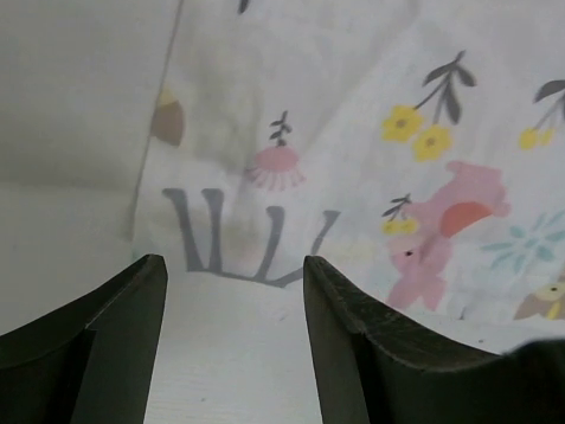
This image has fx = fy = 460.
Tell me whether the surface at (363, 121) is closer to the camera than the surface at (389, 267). Yes
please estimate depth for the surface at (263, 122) ~16.4 cm
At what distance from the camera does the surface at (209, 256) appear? ~18.3 cm
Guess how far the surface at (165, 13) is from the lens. ~14.3 cm
